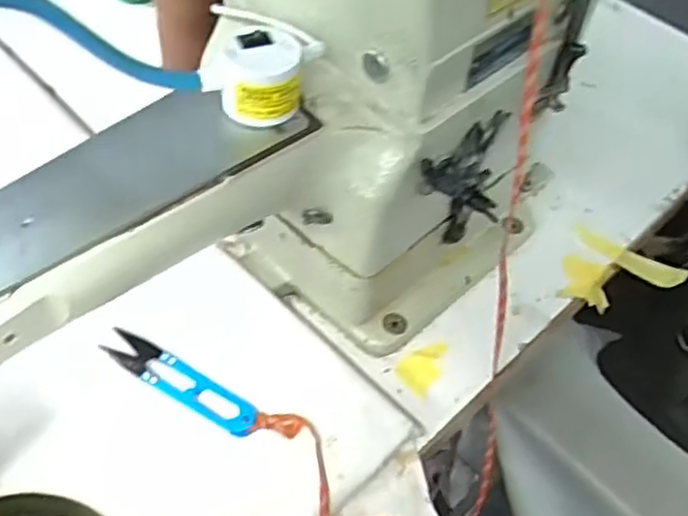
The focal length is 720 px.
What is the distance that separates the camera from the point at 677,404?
58.1 cm

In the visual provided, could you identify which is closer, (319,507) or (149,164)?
(149,164)

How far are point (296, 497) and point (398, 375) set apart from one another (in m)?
0.106

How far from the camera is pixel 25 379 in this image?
15.54 inches

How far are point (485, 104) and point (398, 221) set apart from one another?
0.245 ft

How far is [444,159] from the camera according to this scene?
36.8 cm

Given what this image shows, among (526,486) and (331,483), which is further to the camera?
(526,486)

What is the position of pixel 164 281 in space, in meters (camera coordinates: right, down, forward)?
(-0.108, 0.014, 0.433)

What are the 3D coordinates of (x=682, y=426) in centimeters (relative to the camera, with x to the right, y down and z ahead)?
(28.4, 14.1, 60.4)

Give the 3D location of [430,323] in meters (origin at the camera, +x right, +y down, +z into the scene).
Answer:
(0.055, 0.042, 0.462)

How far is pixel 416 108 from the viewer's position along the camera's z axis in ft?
1.095

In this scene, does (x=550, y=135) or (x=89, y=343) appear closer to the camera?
(x=89, y=343)

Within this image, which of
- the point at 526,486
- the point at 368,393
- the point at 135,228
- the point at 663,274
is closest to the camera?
the point at 135,228

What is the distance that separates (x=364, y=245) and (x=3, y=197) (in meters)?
0.174

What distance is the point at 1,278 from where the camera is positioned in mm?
273

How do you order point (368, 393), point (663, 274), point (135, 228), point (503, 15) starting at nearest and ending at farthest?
1. point (135, 228)
2. point (503, 15)
3. point (368, 393)
4. point (663, 274)

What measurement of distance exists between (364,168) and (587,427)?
402 millimetres

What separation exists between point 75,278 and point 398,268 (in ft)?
0.654

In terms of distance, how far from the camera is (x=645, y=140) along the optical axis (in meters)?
0.617

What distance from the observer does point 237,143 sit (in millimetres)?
325

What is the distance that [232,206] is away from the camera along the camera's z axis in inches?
13.11

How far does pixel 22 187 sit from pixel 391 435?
0.727 feet

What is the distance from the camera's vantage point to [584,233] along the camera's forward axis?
0.516 m
